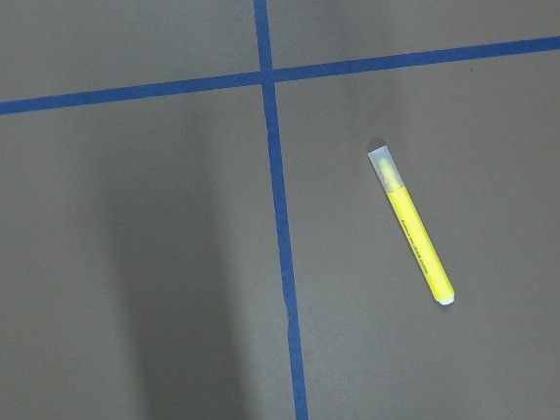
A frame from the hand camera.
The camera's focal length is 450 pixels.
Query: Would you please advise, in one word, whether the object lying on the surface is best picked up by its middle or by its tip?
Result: Middle
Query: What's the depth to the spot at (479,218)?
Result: Looking through the camera, the spot at (479,218) is about 36.0cm away.
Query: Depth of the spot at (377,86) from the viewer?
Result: Measured from the camera, the spot at (377,86) is 35.4cm away.
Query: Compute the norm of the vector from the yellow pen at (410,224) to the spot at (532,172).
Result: The distance separating the yellow pen at (410,224) and the spot at (532,172) is roughly 10.6cm.
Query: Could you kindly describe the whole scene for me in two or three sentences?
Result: A yellow highlighter-style pen with a clear cap lies on a plain grey surface. Two blue lines cross on the surface, dividing it into four areas, and the pen is in the lower-right one. A broad, soft shadow falls across the left side.
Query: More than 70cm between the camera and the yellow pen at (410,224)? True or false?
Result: False.
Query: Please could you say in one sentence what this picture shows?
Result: The picture shows a yellow pen with a clear cap lying on a grey surface marked with crossing blue lines.
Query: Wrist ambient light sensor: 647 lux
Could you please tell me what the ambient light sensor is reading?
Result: The ambient light sensor is reading 647 lux.
